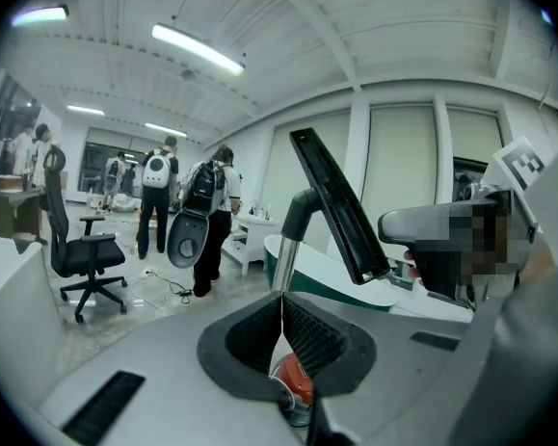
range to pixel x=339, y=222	178 mm.
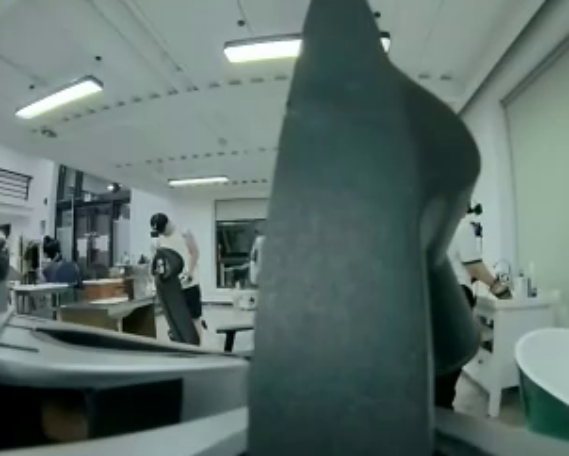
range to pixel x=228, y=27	2117 mm.
